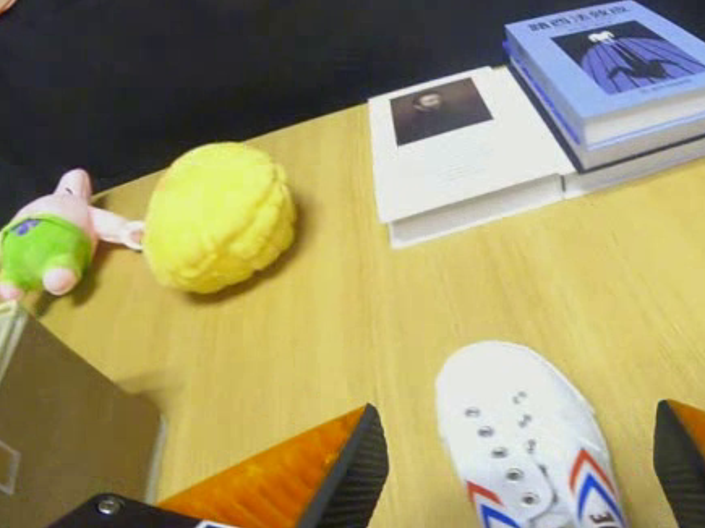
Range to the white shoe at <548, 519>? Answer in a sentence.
It's about 8.0 inches away.
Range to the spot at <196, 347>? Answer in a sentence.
It's about 18.1 inches away.
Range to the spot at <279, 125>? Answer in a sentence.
It's about 32.0 inches away.
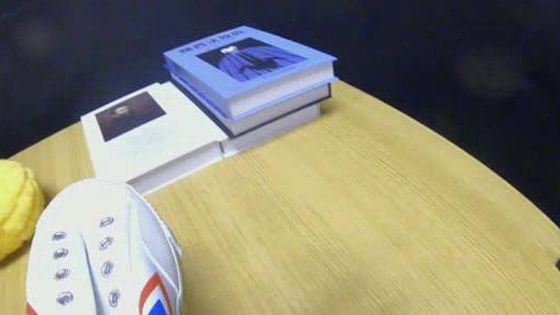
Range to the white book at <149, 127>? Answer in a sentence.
It's about 19.0 inches away.
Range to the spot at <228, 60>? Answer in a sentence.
It's about 18.7 inches away.
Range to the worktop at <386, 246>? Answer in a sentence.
It's about 12.0 inches away.
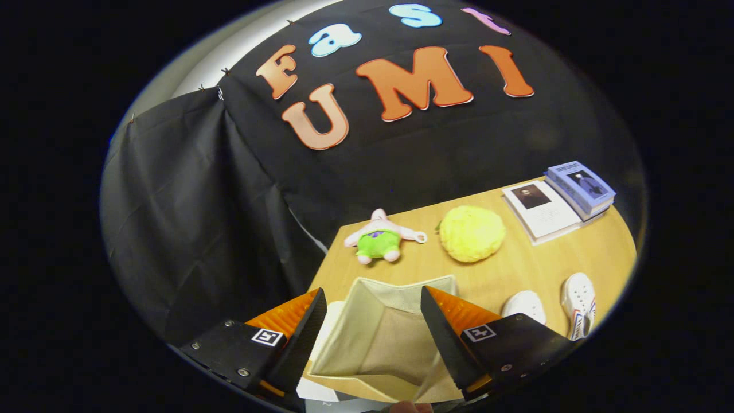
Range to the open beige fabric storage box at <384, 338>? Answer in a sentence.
It's about 13.1 inches away.
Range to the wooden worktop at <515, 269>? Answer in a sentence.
It's about 12.6 inches away.
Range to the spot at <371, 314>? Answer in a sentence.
It's about 13.5 inches away.
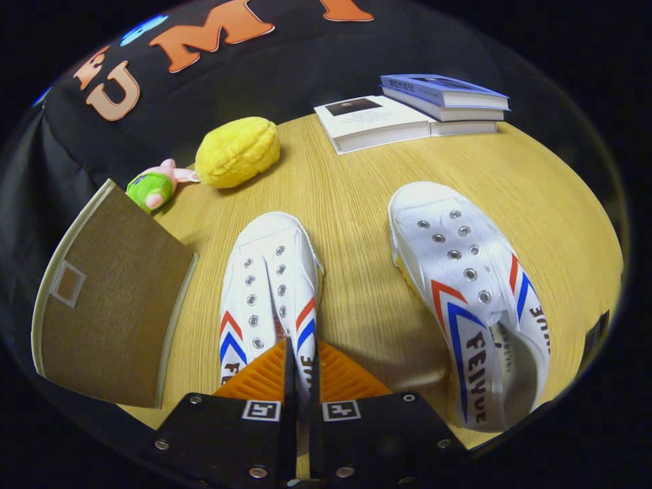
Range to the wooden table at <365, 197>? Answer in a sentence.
It's about 9.4 inches away.
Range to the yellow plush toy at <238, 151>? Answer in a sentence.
It's about 11.0 inches away.
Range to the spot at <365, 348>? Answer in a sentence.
It's about 5.5 inches away.
